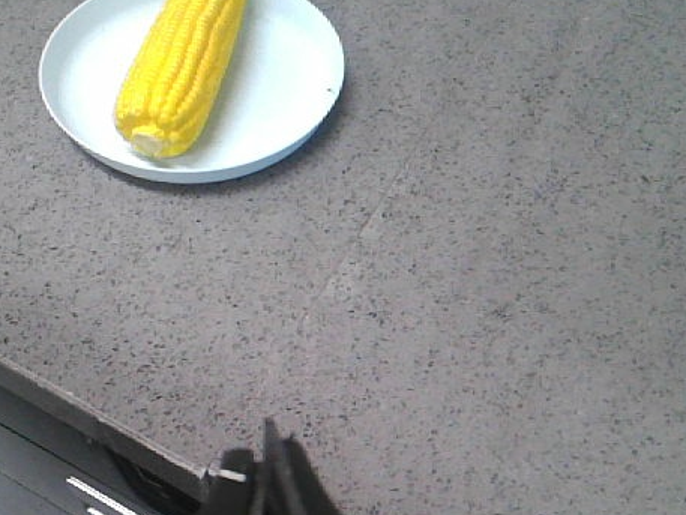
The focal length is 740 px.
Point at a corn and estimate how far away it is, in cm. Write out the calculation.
Location: (170, 89)
Edges: (146, 37), (226, 69)
Apparent size = √((226 − 146)² + (69 − 37)²) = 86 px
True size ≈ 4.9 cm
Distance = focal length × true size / apparent size = 740 × 4.9 / 86 = 42.2 cm
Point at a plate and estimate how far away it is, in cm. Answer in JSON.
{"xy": [285, 69], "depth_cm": 47.4}
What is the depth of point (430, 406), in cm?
34.7
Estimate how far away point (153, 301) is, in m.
0.380
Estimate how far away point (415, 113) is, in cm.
45.4
